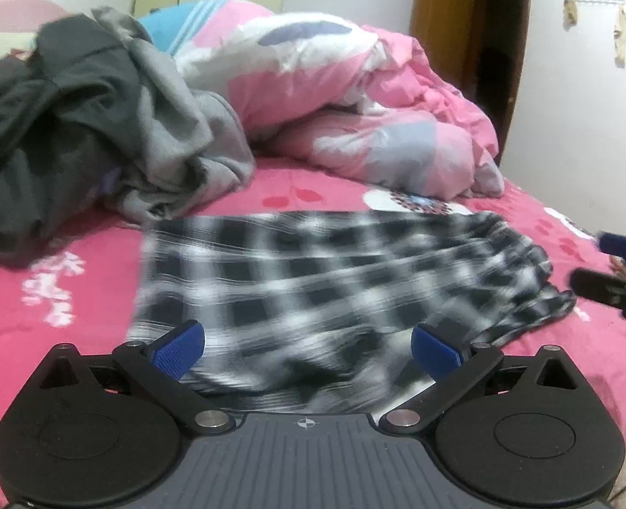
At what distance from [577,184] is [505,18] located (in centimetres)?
146.1

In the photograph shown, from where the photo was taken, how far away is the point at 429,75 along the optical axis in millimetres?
915

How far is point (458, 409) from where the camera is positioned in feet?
0.202

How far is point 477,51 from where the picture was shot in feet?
6.961

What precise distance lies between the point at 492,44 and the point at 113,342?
2.860 metres

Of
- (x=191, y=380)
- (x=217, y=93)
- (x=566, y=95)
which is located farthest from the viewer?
(x=566, y=95)

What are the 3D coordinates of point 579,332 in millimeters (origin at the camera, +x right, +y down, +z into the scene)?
(321, 94, 284)

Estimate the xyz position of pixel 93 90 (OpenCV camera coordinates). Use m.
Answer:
(-0.230, -0.172, 0.250)

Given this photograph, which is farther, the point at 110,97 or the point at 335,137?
the point at 335,137

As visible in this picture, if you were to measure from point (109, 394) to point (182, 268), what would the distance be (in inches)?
8.47

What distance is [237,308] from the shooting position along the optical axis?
24.4cm

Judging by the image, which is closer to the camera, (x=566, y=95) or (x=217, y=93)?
(x=217, y=93)

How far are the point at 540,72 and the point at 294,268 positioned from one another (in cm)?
214.9

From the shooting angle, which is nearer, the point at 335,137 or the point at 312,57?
the point at 312,57

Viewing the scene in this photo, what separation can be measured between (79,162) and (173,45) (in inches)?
18.29

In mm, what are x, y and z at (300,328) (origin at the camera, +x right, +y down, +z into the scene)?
(-9, 55, 236)

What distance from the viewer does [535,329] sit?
27.8cm

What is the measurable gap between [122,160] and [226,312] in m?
0.244

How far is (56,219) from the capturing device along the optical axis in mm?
257

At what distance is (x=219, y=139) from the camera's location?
18.08 inches

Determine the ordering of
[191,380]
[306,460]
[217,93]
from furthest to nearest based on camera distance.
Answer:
[217,93]
[191,380]
[306,460]

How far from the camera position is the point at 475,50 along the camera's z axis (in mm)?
2126

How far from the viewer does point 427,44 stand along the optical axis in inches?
76.34
